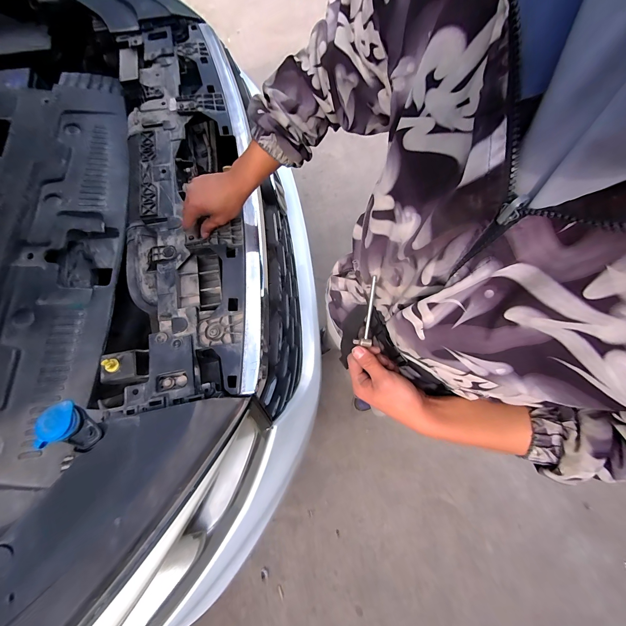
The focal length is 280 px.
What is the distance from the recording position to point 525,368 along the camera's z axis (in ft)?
0.754

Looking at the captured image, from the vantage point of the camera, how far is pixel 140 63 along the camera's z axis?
0.705 metres

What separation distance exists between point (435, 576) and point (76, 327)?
1.402 metres

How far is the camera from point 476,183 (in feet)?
0.581

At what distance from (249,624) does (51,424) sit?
1.181m

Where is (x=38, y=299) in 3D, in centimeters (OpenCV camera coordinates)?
(-49.0, -2.4, 50.7)

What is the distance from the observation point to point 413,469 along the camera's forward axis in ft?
4.082

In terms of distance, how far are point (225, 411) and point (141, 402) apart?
136 millimetres

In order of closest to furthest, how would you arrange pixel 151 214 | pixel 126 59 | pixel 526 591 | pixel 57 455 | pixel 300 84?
pixel 300 84 < pixel 57 455 < pixel 151 214 < pixel 126 59 < pixel 526 591

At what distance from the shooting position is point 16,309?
492 millimetres

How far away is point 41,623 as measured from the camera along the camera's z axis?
0.305 m

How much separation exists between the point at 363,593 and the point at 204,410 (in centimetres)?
111.8

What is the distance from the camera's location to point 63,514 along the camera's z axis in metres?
0.351

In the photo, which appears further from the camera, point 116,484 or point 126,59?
point 126,59

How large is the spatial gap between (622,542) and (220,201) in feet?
6.192

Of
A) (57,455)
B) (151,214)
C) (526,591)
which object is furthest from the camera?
(526,591)

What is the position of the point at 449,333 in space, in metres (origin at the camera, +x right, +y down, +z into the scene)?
(0.119, 0.018, 0.248)

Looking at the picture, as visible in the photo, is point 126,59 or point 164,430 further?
point 126,59

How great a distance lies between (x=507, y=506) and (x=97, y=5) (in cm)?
213.2

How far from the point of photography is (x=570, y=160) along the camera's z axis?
15.0 cm

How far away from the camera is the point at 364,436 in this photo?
1264mm

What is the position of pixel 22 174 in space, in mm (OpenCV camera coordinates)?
(-605, -290, 593)
